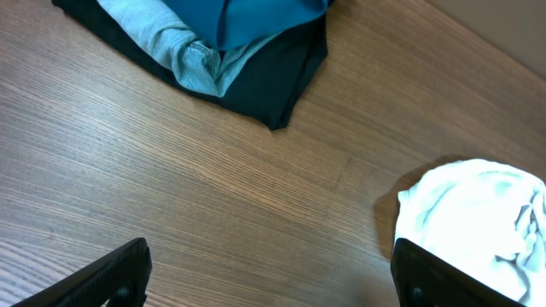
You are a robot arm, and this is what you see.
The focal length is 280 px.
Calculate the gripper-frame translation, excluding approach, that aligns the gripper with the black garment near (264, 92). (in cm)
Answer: 0.9 centimeters left / 0.1 centimeters up
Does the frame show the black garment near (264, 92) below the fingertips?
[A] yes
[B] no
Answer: [B] no
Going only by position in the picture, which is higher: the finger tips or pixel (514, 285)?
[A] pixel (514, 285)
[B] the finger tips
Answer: [B] the finger tips
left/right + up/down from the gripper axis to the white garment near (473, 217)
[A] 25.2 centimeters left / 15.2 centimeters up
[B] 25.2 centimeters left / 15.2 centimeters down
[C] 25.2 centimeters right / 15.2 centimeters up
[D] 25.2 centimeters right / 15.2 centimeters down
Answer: [D] 25.2 centimeters right / 15.2 centimeters down
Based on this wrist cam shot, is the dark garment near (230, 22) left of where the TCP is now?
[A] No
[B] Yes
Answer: [B] Yes
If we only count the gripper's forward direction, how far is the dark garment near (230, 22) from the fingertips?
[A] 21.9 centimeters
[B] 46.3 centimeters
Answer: [A] 21.9 centimeters
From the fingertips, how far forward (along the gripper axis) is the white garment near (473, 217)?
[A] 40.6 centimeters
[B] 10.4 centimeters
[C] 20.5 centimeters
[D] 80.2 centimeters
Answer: [C] 20.5 centimeters
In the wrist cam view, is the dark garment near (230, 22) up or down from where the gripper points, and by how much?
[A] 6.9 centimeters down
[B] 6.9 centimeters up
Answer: [B] 6.9 centimeters up
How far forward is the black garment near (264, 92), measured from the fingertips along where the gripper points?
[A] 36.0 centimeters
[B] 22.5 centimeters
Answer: [B] 22.5 centimeters
